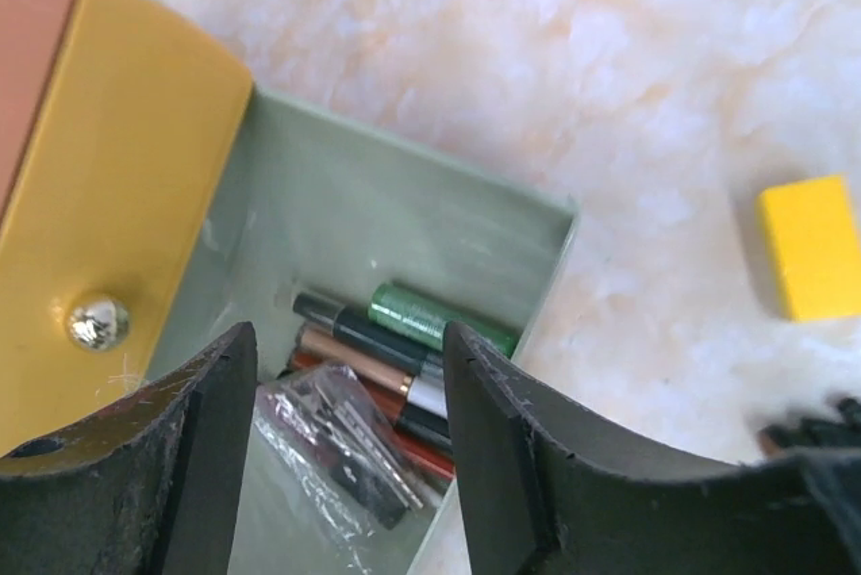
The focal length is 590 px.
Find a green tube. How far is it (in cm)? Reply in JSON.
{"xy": [414, 317], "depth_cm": 26.6}
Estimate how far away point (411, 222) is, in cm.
26.2
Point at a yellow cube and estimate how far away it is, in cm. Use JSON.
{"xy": [825, 278], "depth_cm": 20.4}
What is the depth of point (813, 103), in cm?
23.2
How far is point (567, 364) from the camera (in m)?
0.27
